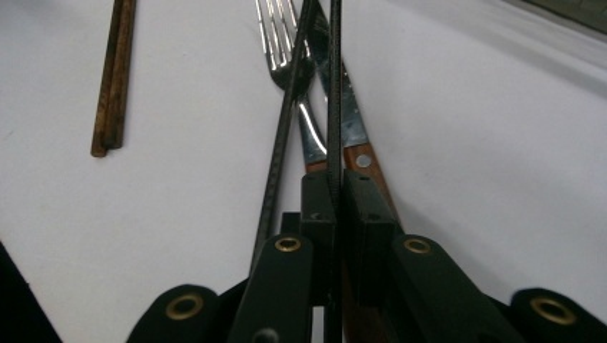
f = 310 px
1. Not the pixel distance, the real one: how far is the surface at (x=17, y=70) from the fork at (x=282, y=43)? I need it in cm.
Roughly 17.1 centimeters in a straight line.
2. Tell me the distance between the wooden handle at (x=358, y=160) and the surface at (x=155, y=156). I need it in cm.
Best guess: 10.1 centimeters.
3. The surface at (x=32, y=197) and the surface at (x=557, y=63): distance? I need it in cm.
About 26.6 centimeters.
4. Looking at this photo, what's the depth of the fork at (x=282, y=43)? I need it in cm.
Maybe 17.3 centimeters.
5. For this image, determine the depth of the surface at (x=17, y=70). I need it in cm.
That's 19.6 centimeters.
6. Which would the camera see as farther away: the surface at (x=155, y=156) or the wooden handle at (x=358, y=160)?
I think the surface at (x=155, y=156).
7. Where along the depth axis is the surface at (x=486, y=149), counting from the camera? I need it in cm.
Close to 13.4 centimeters.
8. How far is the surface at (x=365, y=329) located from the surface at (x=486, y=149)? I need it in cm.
I'd say 9.5 centimeters.
